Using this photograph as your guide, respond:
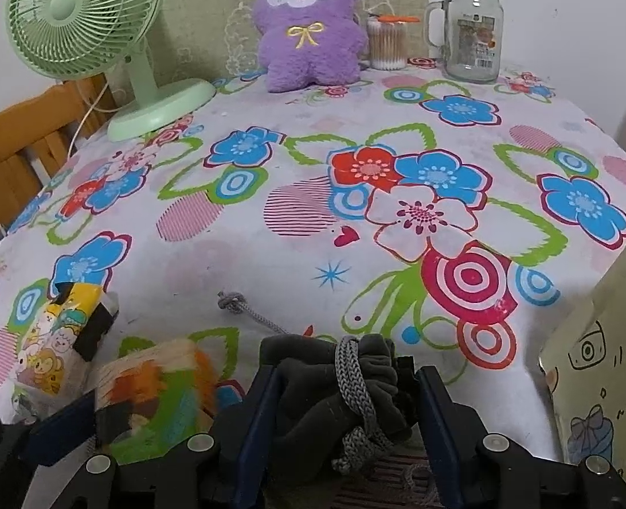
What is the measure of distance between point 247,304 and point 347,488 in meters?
0.104

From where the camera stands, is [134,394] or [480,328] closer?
[134,394]

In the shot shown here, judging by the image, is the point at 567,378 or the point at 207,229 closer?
the point at 567,378

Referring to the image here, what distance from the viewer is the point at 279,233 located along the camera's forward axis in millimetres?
218

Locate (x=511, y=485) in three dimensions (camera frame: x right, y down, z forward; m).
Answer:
(0.040, 0.047, 0.053)

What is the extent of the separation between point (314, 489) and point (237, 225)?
0.167 m

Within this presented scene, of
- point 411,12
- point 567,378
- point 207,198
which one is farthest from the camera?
point 411,12

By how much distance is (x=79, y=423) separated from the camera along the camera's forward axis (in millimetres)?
120

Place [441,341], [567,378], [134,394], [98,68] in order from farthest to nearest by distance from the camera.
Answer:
1. [98,68]
2. [441,341]
3. [134,394]
4. [567,378]

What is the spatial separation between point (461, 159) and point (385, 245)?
4.55 inches

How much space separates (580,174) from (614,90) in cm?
50.7

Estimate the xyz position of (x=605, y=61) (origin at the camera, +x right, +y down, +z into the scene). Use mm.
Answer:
(528, -386, 417)

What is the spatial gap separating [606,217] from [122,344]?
1.076 ft

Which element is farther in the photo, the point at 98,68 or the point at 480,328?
the point at 98,68

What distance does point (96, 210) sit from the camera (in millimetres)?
292

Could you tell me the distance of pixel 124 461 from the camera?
101mm

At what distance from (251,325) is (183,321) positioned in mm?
41

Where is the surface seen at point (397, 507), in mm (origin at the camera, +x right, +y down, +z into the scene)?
(29, 91, 101)

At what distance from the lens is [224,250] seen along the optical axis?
0.215 m

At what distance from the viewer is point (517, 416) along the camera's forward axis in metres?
0.115

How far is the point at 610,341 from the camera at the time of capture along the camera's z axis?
0.243ft

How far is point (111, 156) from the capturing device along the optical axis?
1.271 feet

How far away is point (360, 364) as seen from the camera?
106 mm
